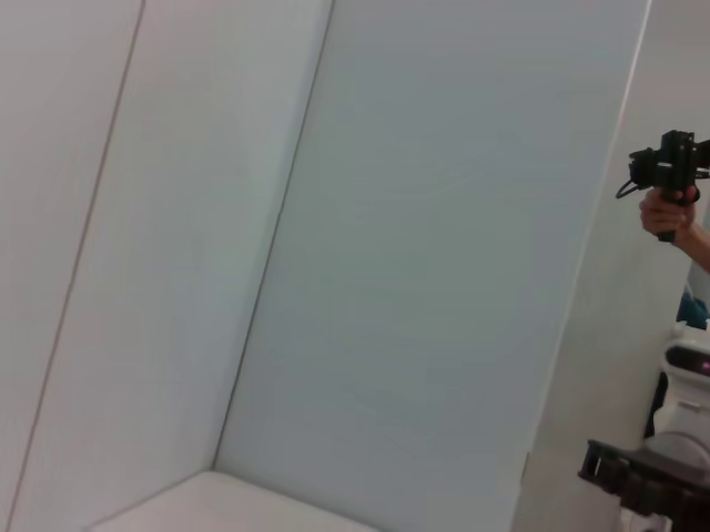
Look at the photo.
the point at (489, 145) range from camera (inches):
33.7
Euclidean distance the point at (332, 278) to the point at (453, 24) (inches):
14.2
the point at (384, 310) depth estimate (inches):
34.5
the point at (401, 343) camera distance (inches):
34.3
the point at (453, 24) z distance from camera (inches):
34.2
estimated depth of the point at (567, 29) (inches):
33.1
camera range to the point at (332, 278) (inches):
35.1
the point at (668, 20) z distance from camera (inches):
71.9
